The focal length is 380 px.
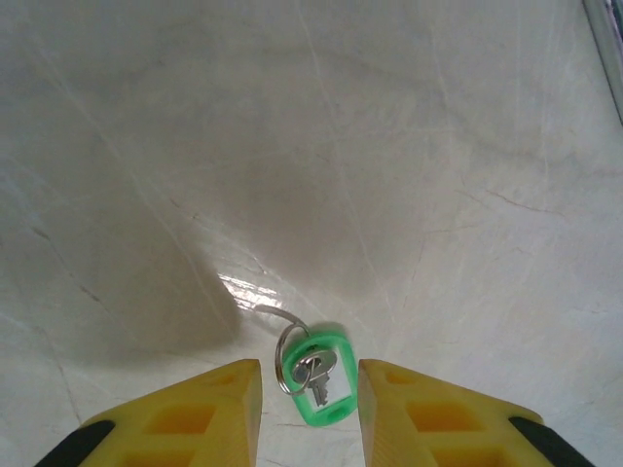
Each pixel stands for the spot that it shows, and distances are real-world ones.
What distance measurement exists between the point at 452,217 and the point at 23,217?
9.7 cm

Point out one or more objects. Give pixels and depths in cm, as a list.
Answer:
- green tag [330, 413]: 13.1 cm
- small silver key [321, 374]: 11.4 cm

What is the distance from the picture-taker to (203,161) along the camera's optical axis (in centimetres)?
7.0

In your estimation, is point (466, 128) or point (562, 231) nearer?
point (466, 128)

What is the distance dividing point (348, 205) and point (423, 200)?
0.022 metres

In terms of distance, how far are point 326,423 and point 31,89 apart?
12.5 centimetres

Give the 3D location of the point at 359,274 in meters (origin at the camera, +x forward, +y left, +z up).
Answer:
(0.102, -0.014, -0.011)

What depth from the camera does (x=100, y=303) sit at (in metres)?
0.077

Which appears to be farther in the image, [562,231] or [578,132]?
[562,231]

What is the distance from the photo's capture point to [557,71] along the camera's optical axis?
92 mm

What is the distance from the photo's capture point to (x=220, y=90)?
0.213 ft

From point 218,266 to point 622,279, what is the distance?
0.610 ft

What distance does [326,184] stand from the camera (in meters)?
0.083

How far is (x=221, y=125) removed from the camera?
0.068m

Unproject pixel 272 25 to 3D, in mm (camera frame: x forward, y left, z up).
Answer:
(63, 6, 35)

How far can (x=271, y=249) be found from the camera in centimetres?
8.7

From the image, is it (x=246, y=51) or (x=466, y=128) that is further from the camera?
(x=466, y=128)

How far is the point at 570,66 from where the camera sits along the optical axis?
0.093 m
